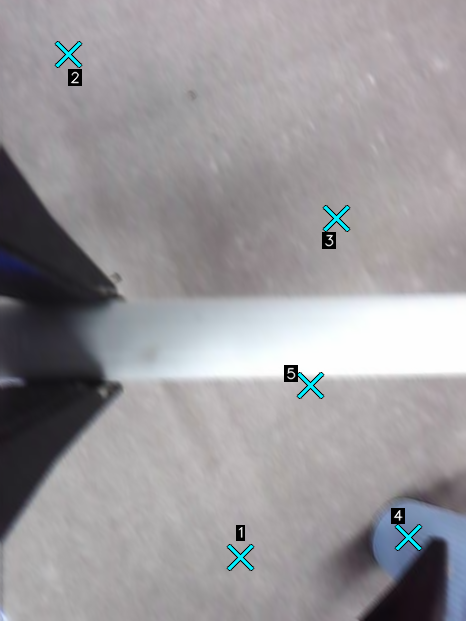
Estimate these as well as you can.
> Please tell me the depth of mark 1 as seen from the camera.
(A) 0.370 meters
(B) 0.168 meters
A
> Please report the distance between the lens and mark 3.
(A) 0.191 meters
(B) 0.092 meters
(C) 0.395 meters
C
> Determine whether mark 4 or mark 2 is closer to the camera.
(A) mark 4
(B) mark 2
B
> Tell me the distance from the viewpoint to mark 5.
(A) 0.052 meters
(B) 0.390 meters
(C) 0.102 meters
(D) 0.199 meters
B
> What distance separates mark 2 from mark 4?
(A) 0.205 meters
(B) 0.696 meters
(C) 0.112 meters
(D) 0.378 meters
D
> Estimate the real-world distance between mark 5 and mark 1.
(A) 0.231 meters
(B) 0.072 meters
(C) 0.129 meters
C
